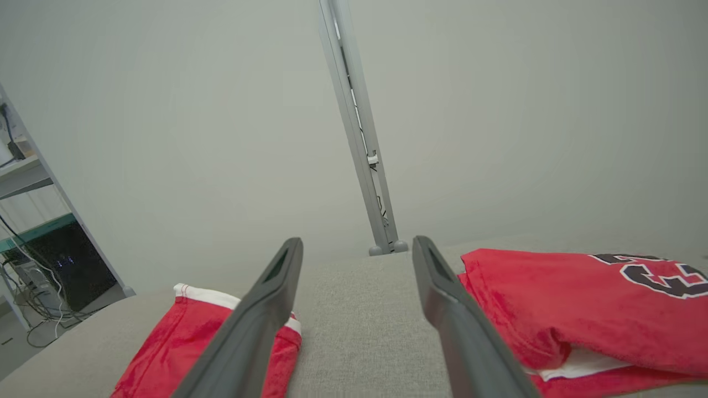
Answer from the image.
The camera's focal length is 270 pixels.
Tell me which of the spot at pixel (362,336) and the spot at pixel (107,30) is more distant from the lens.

spot at pixel (107,30)

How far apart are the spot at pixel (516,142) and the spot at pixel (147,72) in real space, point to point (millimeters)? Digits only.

920

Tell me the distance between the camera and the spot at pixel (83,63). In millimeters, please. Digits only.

645

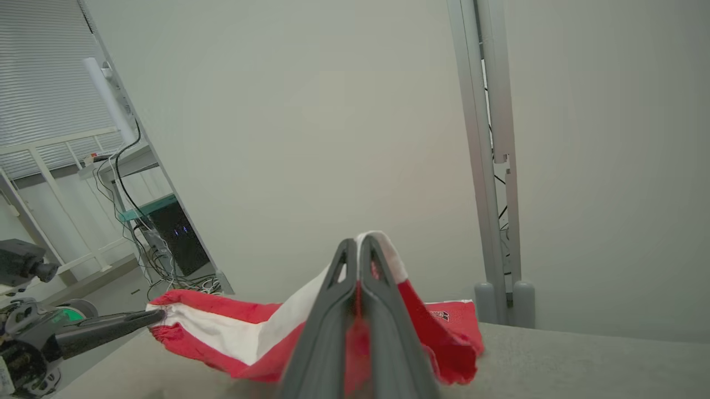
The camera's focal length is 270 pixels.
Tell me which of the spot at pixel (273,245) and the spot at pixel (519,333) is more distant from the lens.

spot at pixel (273,245)

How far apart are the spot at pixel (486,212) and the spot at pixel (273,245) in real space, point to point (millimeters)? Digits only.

589

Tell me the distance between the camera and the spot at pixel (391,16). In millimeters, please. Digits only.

451

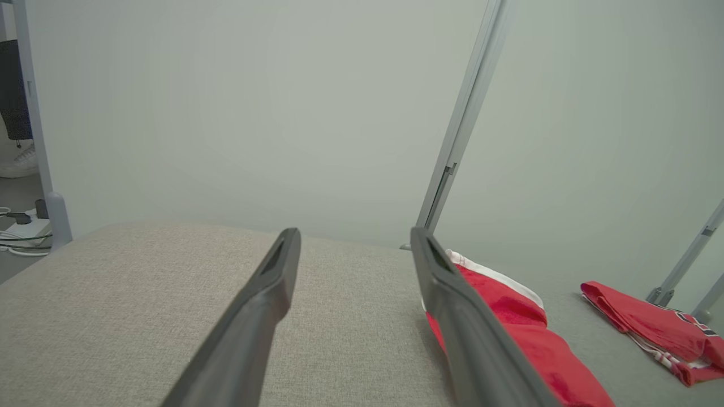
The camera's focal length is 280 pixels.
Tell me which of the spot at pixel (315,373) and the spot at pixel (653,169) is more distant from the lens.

spot at pixel (653,169)

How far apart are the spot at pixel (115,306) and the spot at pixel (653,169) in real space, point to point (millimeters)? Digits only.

1304

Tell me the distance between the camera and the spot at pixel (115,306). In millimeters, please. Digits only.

272

